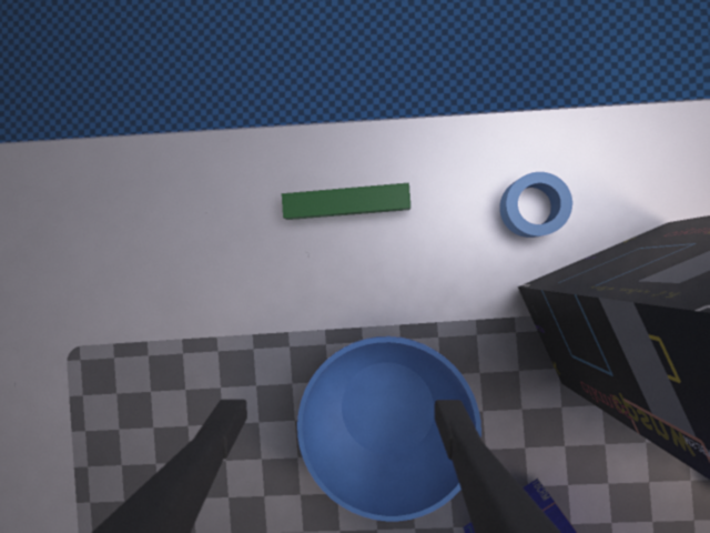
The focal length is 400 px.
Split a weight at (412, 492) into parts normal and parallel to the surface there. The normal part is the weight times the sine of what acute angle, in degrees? 25 degrees
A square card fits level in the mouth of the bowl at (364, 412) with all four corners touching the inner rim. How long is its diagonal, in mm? 124 mm
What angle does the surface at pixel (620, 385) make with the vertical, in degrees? 0 degrees
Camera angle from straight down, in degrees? 4 degrees
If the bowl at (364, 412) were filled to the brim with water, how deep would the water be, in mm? 42 mm
